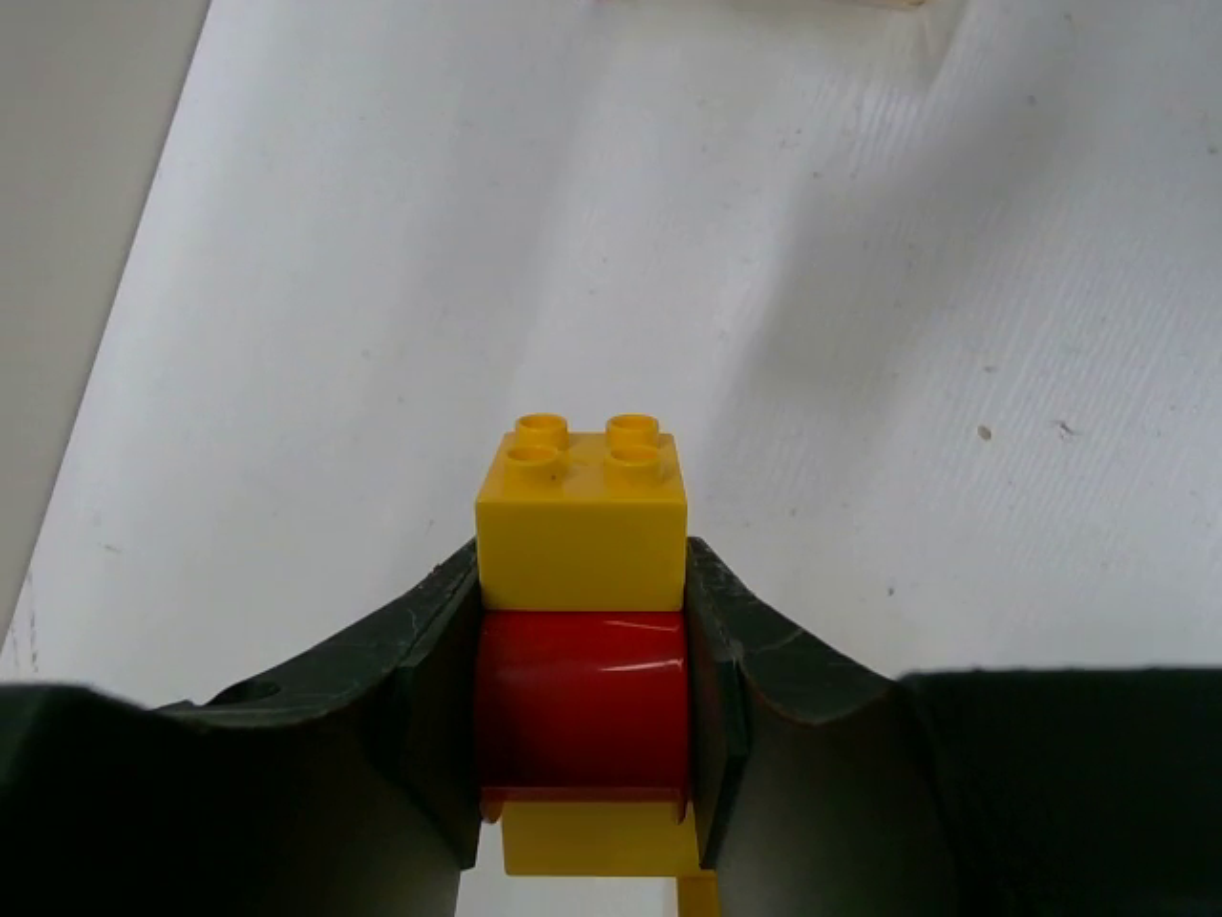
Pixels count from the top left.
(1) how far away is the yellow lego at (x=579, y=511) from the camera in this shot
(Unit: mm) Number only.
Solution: 109
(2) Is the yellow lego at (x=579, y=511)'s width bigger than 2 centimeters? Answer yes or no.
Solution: Yes.
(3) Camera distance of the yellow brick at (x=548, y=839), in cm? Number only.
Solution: 12.3
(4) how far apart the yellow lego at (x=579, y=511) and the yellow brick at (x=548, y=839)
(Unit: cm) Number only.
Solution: 5.7
